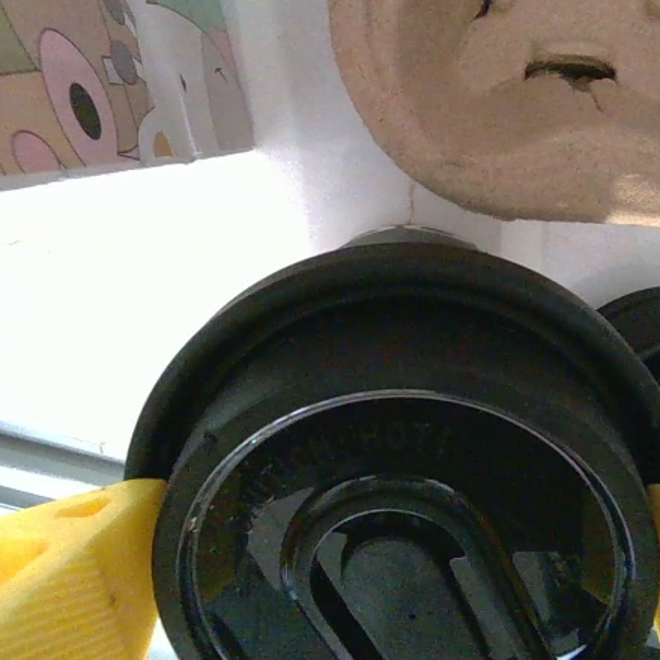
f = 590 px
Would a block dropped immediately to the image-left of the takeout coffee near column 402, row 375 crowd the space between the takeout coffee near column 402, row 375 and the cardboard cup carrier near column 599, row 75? no
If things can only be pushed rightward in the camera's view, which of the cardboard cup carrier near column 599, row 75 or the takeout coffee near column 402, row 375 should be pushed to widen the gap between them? the cardboard cup carrier
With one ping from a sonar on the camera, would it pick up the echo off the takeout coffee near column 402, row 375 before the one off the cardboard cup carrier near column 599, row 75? yes
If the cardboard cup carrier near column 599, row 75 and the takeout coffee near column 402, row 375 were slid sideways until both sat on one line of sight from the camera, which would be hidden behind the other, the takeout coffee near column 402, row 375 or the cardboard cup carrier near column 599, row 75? the cardboard cup carrier
